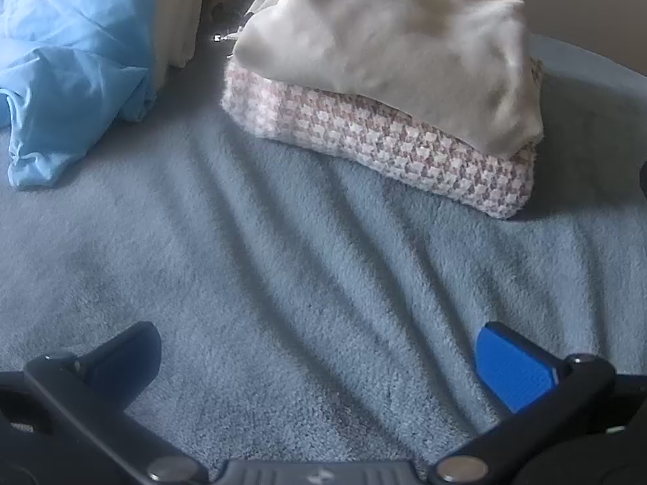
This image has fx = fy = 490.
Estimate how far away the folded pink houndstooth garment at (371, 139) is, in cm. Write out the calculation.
True size ≈ 27.3 cm
Edges: (221, 96), (532, 186)
Size in pixels = sqrt((532 - 221)^2 + (186 - 96)^2) = 324 px
Distance = focal length * true size / size in pixels = 490 * 27.3 / 324 = 41.3 cm
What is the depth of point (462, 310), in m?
0.340
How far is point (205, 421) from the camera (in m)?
0.272
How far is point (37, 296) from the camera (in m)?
0.312
